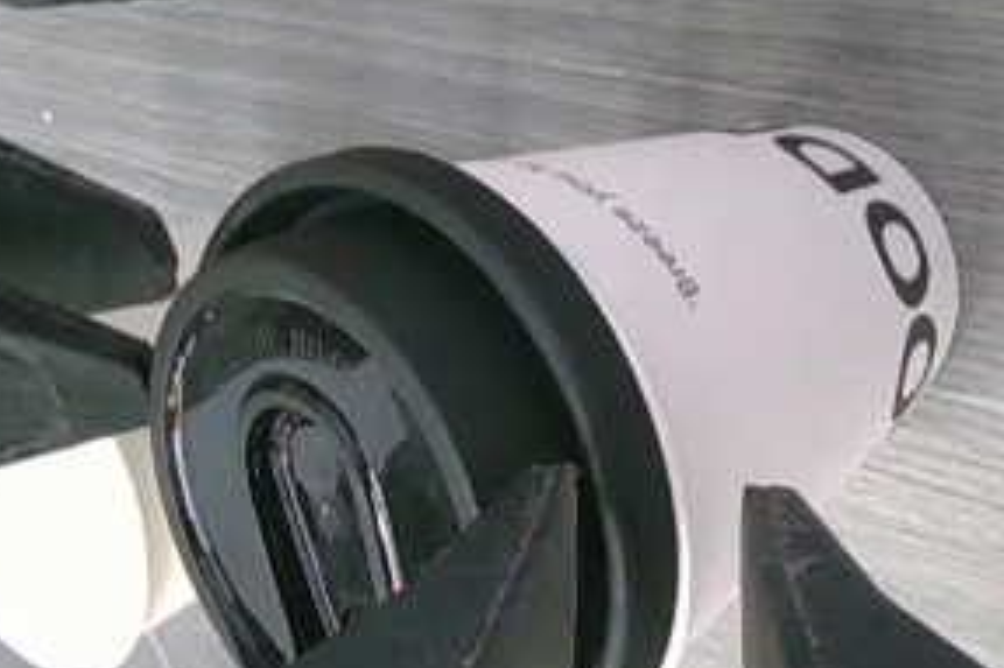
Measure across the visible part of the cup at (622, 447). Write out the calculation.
Real span ≈ 10.6 cm
Edges: (164, 472), (883, 433)
Span in pixels = √((883 - 164)² + (472 - 433)²) = 720 px
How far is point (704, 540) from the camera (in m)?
0.17
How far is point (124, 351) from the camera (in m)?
0.19
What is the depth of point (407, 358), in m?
0.15
